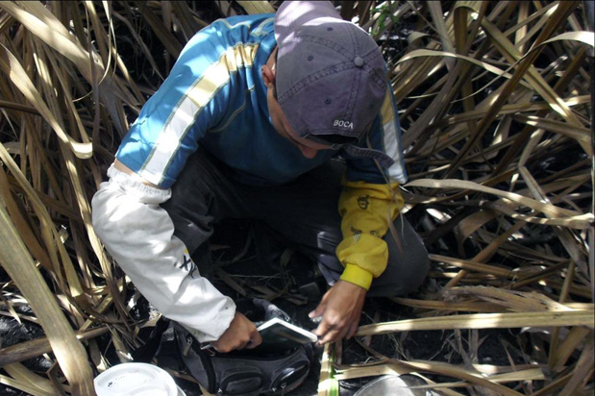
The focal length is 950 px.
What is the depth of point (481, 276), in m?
2.044
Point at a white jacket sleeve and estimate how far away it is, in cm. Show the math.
Location: (158, 255)
Opposite edges: (104, 184), (217, 337)
Apparent span = sqrt((217 - 104)^2 + (337 - 184)^2) = 190 px
Real span: about 36.8 cm
Distance = focal length * real span / apparent span = 950 * 36.8 / 190 = 184.0 cm
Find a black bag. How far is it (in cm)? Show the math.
Location: (235, 364)
Opposite edges: (136, 357), (309, 368)
Apparent span = sqrt((309 - 136)^2 + (368 - 357)^2) = 173 px
Real span: about 35.7 cm
Distance = focal length * real span / apparent span = 950 * 35.7 / 173 = 196.0 cm
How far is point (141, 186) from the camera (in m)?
1.800
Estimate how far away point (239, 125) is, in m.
1.893
